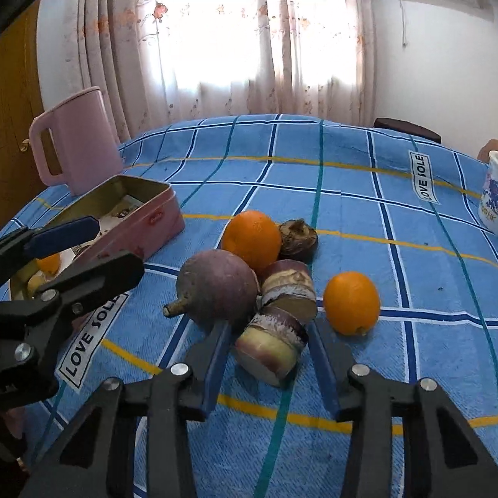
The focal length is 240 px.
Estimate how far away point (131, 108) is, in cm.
74.9
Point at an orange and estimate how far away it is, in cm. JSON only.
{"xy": [351, 300], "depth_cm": 12.6}
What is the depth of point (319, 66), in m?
1.244
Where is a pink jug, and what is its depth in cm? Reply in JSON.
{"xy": [93, 149], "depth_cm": 32.9}
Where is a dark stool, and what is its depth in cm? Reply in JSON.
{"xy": [387, 123], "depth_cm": 147.4}
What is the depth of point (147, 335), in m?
0.143
